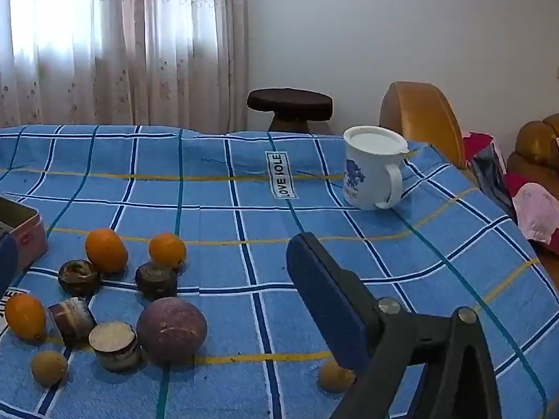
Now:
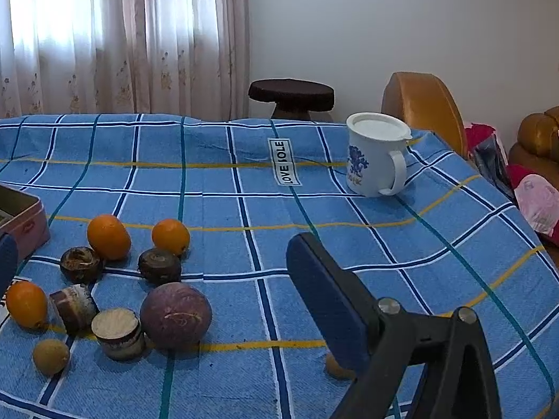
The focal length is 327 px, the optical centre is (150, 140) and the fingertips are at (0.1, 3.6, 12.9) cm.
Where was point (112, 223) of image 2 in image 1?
[110, 236]
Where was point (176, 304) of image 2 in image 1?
[171, 318]
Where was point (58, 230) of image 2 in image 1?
[56, 242]
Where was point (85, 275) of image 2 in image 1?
[82, 288]
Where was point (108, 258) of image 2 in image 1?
[106, 271]
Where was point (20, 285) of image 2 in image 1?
[19, 297]
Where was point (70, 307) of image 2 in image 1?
[68, 319]
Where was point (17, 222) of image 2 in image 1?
[16, 234]
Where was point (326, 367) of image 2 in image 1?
[318, 379]
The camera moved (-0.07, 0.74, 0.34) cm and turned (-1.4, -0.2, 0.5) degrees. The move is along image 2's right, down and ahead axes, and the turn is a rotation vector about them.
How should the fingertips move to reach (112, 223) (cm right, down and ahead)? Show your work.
In image 1: (110, 236)
Lens distortion: small
With the camera's turn undone = (110, 236) rotated by (1.4, 0.2, -0.5) degrees = (112, 228)
Parallax in y = 228 - 223 = 5 px, too small to triangulate
Depth by eye ~ 30.4 cm
Right of the camera ~ -3.7 cm
Down from the camera ~ 8.0 cm
From the fingertips = (right, down, depth) - fingertips = (-3.7, 8.0, 30.4) - (0.1, 3.6, 12.9) = (-3.8, 4.4, 17.5) cm
Between the fingers? no
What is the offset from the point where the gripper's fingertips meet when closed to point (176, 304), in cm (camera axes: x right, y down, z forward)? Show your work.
In image 1: (171, 318)
Lens distortion: too large to triangulate
Depth by eye ~ 19.5 cm
Right of the camera ~ 1.7 cm
Down from the camera ~ 10.8 cm
From the fingertips = (right, down, depth) - fingertips = (1.7, 10.8, 19.5) - (0.1, 3.6, 12.9) = (1.6, 7.2, 6.6) cm
Between the fingers? no
